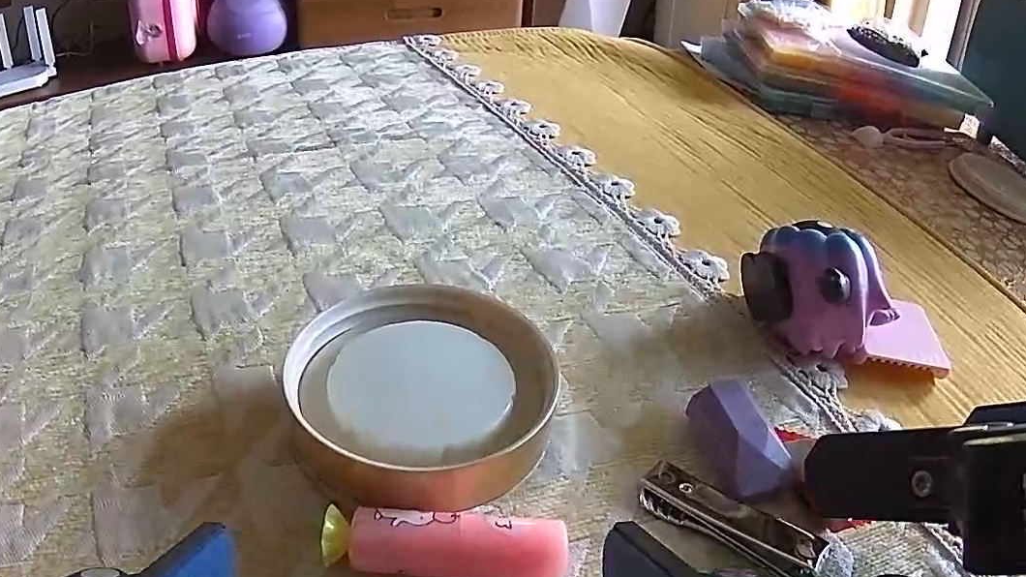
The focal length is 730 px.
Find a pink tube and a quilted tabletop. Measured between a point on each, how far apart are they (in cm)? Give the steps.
Pink tube: pixel (458, 546), depth ≈ 16.7 cm
Quilted tabletop: pixel (42, 258), depth ≈ 28.3 cm
Difference across the image ≈ 19.4 cm
Depth difference = 28.3 - 16.7 = 11.6 cm
Straight-line distance = sqrt(difference across the image^2 + depth difference^2) = sqrt(19.4^2 + 11.6^2) = 22.6 cm
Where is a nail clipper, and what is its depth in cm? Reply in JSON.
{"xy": [729, 522], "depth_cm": 17.9}
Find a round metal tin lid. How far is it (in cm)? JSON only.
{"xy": [421, 394], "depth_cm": 19.7}
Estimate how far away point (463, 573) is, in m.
0.168
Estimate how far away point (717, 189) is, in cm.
33.8
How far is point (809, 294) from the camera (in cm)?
21.4
